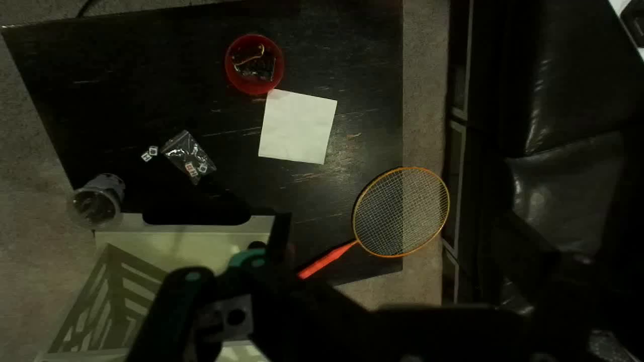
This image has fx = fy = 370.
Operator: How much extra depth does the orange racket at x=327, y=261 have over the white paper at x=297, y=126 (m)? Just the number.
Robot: 0.149
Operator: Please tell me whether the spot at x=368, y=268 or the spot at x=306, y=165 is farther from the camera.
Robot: spot at x=368, y=268
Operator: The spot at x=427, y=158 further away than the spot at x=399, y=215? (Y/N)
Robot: Y
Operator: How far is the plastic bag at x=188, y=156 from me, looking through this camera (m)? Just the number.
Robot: 0.861
